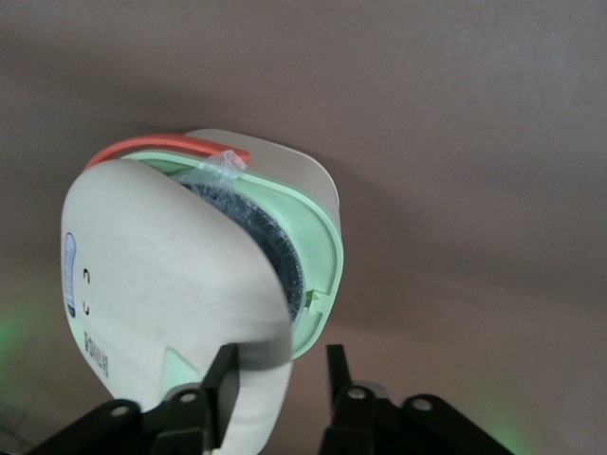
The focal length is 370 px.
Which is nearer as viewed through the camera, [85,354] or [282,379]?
[282,379]

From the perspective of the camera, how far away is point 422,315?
0.453 metres

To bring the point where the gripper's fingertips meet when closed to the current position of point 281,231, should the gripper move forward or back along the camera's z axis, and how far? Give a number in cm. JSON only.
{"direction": "forward", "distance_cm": 8.6}

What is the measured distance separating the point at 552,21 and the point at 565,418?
499 mm

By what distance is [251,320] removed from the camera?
14.9 centimetres

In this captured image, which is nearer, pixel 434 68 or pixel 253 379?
pixel 253 379

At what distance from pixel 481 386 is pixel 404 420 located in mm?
468

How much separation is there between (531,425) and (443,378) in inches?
6.00

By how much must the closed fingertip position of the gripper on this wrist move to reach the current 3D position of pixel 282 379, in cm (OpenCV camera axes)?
(-0.1, 1.3, 0.4)

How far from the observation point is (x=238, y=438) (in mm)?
159

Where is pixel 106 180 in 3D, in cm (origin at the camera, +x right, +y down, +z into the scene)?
(-10.4, -2.5, 18.8)

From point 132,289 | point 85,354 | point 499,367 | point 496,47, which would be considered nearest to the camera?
point 132,289

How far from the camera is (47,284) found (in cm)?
49.3

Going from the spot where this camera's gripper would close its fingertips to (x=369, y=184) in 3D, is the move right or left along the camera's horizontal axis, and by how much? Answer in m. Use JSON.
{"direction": "right", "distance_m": 0.076}

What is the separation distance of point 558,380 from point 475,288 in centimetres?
18.7

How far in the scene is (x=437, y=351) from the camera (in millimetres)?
473

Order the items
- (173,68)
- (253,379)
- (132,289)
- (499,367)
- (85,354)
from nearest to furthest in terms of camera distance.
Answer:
(253,379)
(132,289)
(85,354)
(173,68)
(499,367)

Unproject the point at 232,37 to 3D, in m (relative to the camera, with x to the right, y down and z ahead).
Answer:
(-0.072, -0.184, 0.350)

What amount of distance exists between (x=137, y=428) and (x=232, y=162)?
17.1cm

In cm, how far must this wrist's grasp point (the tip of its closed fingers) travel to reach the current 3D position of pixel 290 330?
1.0

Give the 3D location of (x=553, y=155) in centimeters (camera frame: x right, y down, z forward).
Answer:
(24.8, -7.3, 36.5)

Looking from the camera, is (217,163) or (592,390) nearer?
(217,163)

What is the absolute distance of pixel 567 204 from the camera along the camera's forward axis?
382 mm

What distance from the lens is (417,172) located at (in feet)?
1.258

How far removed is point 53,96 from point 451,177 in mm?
434

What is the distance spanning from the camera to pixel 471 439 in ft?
0.282

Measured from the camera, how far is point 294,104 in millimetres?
369
